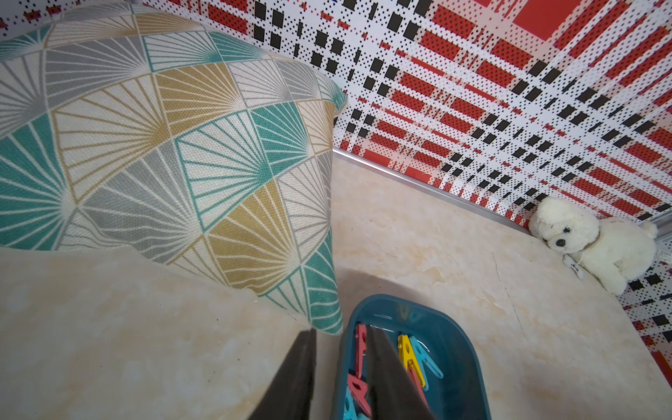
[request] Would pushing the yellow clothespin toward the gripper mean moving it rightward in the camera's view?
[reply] no
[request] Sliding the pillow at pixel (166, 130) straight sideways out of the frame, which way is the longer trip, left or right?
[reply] right
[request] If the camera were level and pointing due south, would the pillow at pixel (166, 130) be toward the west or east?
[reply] east
